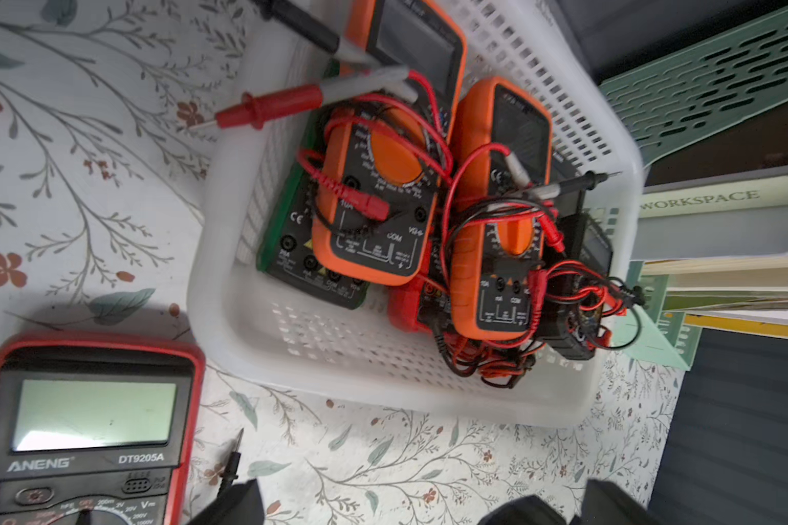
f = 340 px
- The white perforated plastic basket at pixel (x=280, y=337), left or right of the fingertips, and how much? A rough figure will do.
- 7 centimetres to the left
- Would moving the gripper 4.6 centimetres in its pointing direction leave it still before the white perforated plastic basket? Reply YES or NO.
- YES
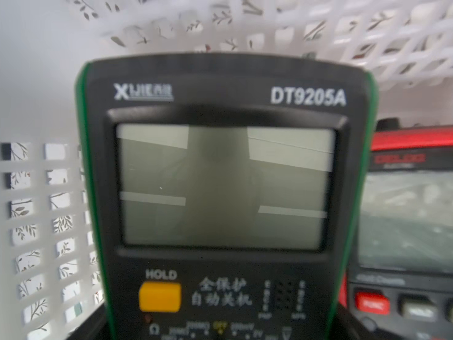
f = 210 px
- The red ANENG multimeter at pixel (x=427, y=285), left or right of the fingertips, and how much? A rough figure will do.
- 8 centimetres to the right
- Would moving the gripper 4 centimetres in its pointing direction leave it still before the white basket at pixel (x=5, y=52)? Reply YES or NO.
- NO
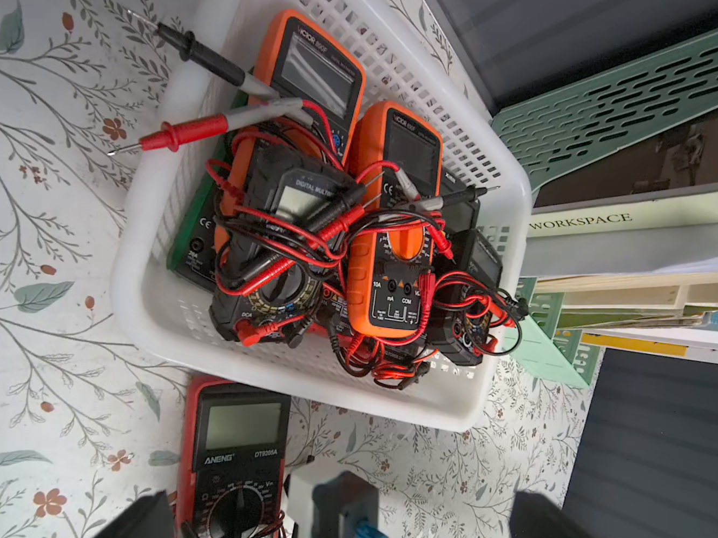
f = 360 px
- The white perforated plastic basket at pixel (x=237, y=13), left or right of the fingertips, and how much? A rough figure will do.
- 6 centimetres to the left
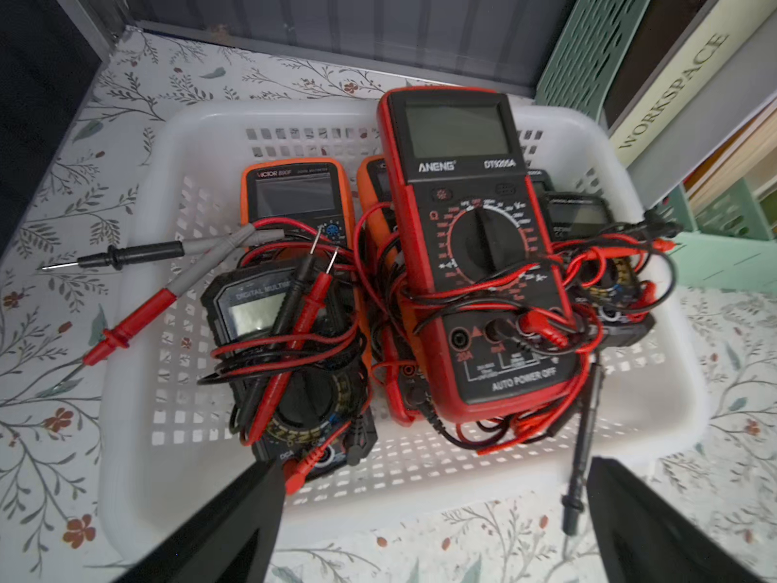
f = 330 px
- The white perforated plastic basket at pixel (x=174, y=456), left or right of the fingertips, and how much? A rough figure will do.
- 14 centimetres to the left
